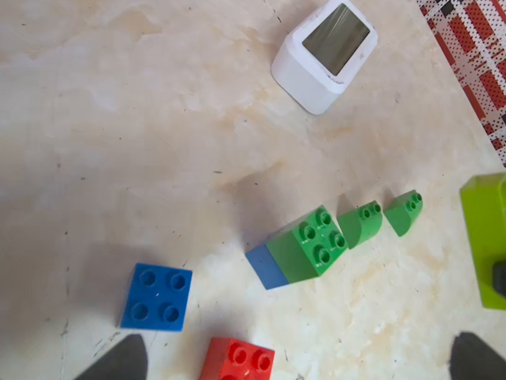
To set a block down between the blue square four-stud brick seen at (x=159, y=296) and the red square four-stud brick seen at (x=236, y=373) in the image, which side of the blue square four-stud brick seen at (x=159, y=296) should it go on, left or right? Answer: Right
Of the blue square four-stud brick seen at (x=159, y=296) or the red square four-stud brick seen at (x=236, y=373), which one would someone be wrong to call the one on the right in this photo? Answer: The blue square four-stud brick
